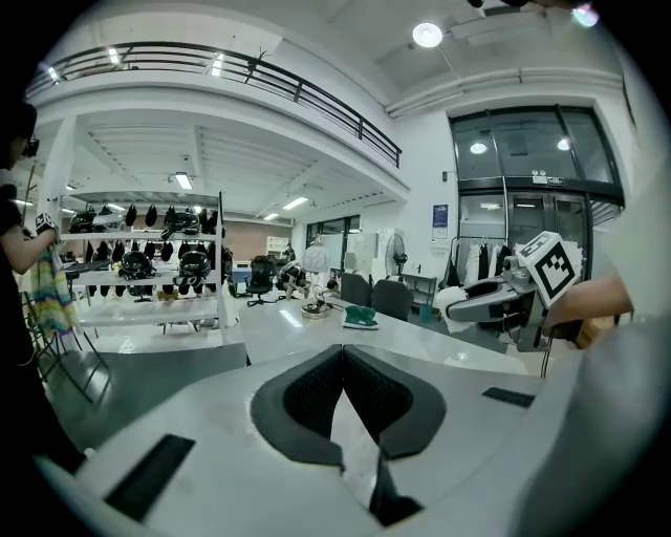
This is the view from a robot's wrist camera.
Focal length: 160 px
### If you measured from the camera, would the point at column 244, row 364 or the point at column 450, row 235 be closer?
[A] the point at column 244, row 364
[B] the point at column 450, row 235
[A] the point at column 244, row 364

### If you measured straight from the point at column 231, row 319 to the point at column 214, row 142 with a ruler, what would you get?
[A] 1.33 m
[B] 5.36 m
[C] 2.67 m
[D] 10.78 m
[C] 2.67 m

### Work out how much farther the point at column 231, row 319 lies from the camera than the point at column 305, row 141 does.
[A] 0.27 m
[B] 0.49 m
[B] 0.49 m

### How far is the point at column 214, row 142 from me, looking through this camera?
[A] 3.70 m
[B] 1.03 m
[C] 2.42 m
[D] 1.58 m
[D] 1.58 m

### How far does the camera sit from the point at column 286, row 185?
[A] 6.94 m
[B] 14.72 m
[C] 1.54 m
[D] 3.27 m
[D] 3.27 m

